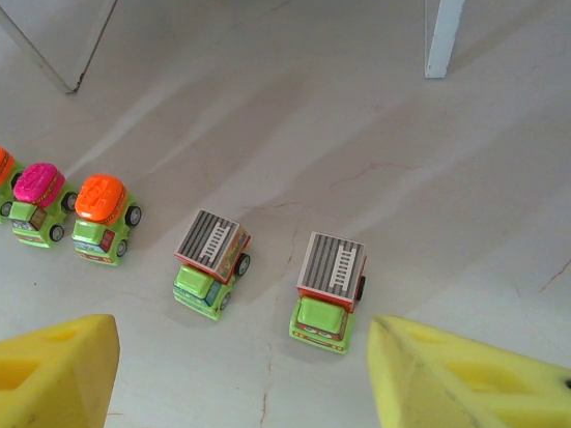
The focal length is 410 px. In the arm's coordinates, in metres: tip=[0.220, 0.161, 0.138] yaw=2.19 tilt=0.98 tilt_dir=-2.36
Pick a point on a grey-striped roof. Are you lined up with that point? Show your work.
Grey-striped roof: at (335, 259)
Spot straight below the gripper: (303, 374)
Error right in the picture ≈ 0.022 m
Error up in the picture ≈ 0.046 m
Picture right, in the arm's axes = (cos(yaw), sin(yaw)) = (cos(2.19), sin(2.19)) = (-0.580, 0.814)
Picture up, in the arm's axes = (-sin(yaw), cos(yaw)) = (-0.814, -0.580)
Move = error right × picture right + error up × picture up = 0.022 × (-0.580, 0.814) + 0.046 × (-0.814, -0.580) = (-0.050, -0.009) m
Goal = tip + move = (0.220, 0.161) + (-0.050, -0.009) = (0.170, 0.152) m
Length of the move = √((-0.050)² + (-0.009)²) = 0.051 m
Lined up (within 0.02 m)? 0.051 ≥ 0.02, so no
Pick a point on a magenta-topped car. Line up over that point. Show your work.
Magenta-topped car: at (45, 195)
Spot straight below the gripper: (303, 374)
Error right in the picture ≈ -0.155 m
Error up in the picture ≈ 0.105 m
Picture right, in the arm's axes = (cos(yaw), sin(yaw)) = (cos(2.19), sin(2.19)) = (-0.580, 0.814)
Picture up, in the arm's axes = (-sin(yaw), cos(yaw)) = (-0.814, -0.580)
Move = error right × picture right + error up × picture up = -0.155 × (-0.580, 0.814) + 0.105 × (-0.814, -0.580) = (0.004, -0.187) m
Goal = tip + move = (0.220, 0.161) + (0.004, -0.187) = (0.224, -0.026) m
Length of the move = √(0.004² + (-0.187)²) = 0.187 m
Lined up to begin with (within 0.02 m)? 0.187 ≥ 0.02, so no
